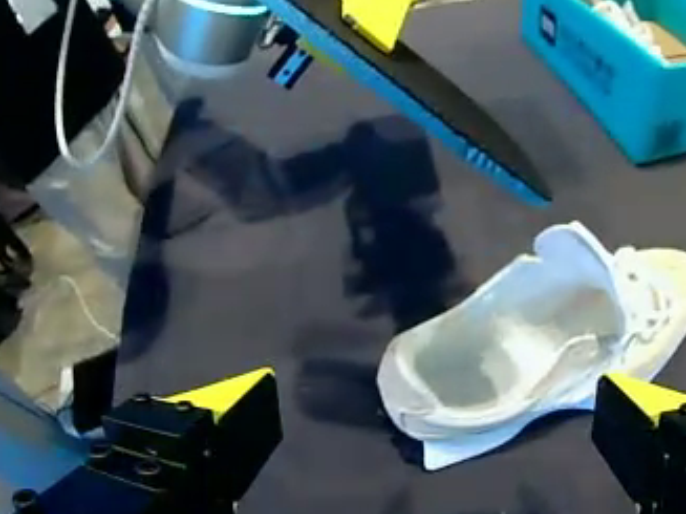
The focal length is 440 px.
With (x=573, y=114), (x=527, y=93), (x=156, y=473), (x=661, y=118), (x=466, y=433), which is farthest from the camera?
(x=527, y=93)

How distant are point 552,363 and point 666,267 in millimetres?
153

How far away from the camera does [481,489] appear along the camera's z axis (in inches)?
11.58

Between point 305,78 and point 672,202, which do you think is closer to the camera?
point 672,202

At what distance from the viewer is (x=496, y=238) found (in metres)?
0.43

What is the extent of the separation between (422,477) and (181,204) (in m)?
0.47

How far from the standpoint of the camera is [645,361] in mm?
268

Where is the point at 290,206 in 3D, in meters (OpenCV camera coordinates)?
(-0.064, -0.060, 0.531)

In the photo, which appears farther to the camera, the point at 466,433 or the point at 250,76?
the point at 250,76

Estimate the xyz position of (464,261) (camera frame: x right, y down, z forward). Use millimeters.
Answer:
(118, 5, 420)

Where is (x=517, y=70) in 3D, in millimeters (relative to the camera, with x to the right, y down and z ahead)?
(259, -287, 595)

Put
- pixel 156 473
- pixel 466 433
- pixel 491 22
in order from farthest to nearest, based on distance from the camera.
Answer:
1. pixel 491 22
2. pixel 466 433
3. pixel 156 473

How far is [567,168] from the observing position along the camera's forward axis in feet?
1.49

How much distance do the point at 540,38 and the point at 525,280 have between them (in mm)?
497

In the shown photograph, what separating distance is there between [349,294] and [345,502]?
0.20 meters

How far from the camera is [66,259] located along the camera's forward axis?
1951 mm

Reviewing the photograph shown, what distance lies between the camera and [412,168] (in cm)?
51.7

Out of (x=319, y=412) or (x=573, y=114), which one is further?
(x=573, y=114)

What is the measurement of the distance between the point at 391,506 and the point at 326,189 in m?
0.36

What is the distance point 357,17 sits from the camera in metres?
0.14

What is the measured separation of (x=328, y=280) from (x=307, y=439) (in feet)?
0.54

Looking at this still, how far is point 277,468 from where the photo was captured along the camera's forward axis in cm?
34.8

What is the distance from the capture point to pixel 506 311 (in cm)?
29.9
